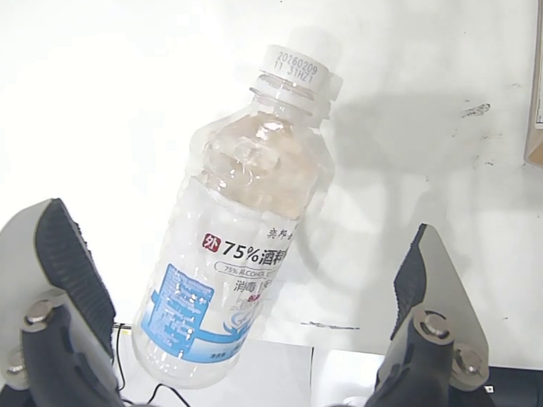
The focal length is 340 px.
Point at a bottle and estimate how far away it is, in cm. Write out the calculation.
Location: (249, 185)
Opposite edges: (163, 382), (304, 55)
Size in pixels = sqrt((304 - 163)^2 + (382 - 55)^2) = 356 px
Physical size: about 16.9 cm
Distance = focal length * physical size / size in pixels = 340 * 16.9 / 356 = 16.1 cm
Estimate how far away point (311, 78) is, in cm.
14.1
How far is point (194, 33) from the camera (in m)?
0.188
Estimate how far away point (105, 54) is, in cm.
20.6
